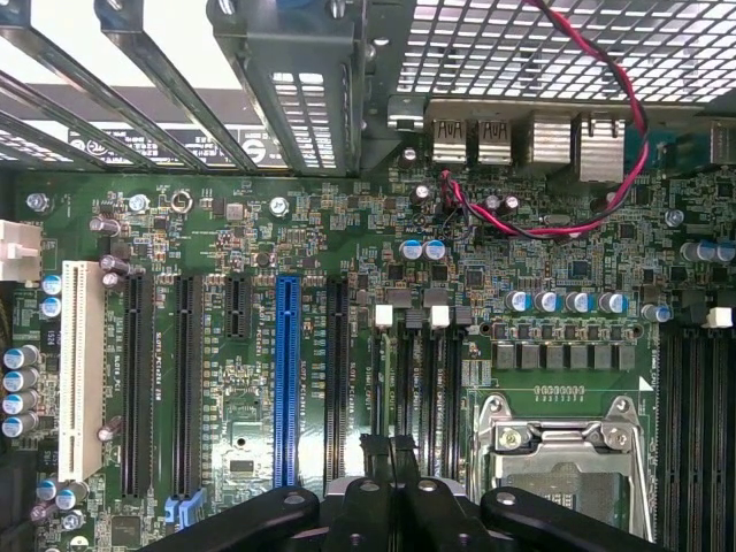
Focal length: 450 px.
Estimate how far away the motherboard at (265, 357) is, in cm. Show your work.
True size ≈ 26.9 cm
Opposite edges: (37, 363), (658, 348)
Size in pixels = √((658 - 37)² + (363 - 348)²) = 621 px
Depth = focal length · true size / size in pixels = 450 · 26.9 / 621 = 19.5 cm
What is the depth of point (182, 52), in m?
0.09
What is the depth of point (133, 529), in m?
0.19
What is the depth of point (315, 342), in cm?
19.4
